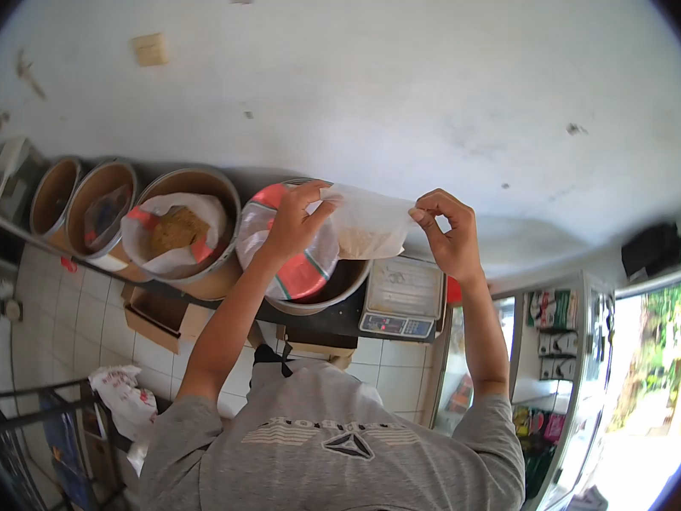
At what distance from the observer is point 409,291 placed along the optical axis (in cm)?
104.4

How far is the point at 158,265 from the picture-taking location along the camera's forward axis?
0.58 meters

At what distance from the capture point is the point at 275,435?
0.23 metres

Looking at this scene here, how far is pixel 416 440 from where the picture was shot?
248mm

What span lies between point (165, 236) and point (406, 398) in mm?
1575

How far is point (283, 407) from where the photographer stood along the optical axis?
30.4 centimetres

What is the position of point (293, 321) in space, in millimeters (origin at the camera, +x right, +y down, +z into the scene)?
(-198, 276, 1069)

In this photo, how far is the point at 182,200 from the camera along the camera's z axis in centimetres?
62.2

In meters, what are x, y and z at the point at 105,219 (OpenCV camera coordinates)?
(-1.039, -0.158, 0.798)

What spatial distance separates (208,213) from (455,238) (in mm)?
606

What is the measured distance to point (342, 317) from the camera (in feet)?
3.61

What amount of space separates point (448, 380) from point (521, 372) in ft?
1.90

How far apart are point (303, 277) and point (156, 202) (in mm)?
491

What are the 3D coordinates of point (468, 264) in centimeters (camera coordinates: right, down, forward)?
(15.9, 1.1, 29.7)

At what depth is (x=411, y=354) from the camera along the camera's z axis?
151.6 centimetres

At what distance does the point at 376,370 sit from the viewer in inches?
56.35
